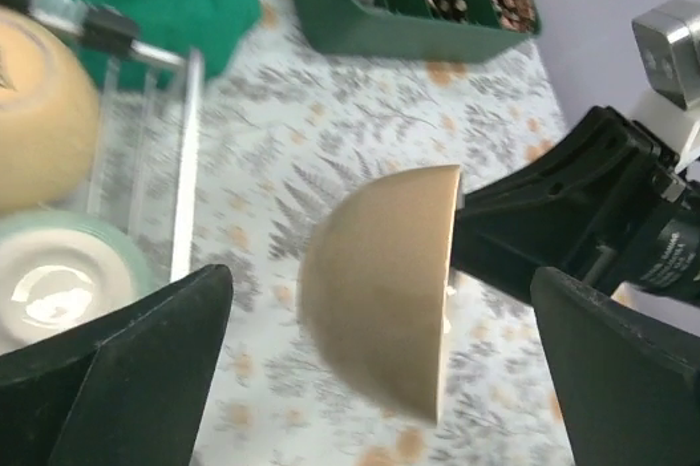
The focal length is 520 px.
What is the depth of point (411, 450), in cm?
43.9
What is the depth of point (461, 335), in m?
0.514
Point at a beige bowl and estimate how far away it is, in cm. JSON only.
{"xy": [376, 280], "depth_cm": 19.3}
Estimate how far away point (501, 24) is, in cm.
60.6
